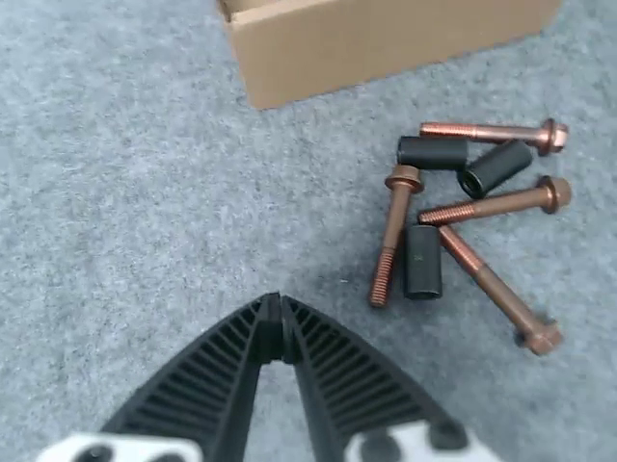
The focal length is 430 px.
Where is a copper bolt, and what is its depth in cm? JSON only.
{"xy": [403, 182], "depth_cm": 22.6}
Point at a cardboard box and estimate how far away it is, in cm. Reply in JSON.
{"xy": [301, 48], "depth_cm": 22.3}
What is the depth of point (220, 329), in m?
0.11
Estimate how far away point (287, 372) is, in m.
0.21
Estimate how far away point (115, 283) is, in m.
0.23
